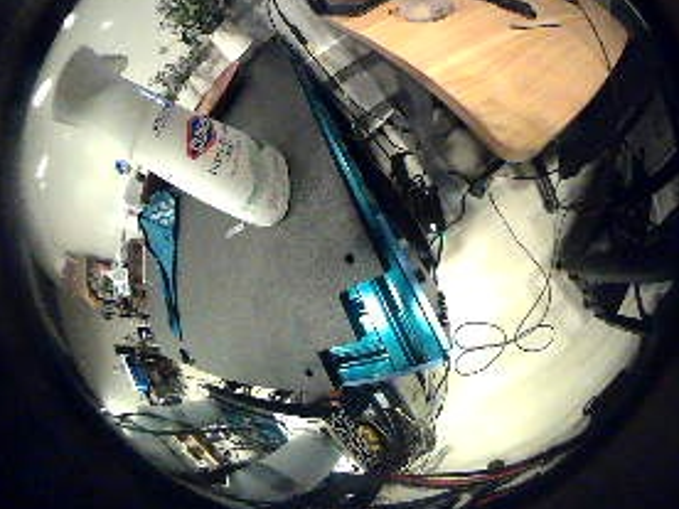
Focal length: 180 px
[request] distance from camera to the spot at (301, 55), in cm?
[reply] It's roughly 44.8 centimeters from the lens.
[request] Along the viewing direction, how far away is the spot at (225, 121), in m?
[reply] Roughly 0.322 meters.
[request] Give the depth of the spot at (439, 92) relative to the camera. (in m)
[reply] Roughly 0.134 meters from the viewpoint.
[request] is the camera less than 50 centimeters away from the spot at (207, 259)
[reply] Yes.
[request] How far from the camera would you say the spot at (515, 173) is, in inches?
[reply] Around 24.5 inches.
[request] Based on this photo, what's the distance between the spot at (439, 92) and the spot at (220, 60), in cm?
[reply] My estimate is 80.7 centimeters.
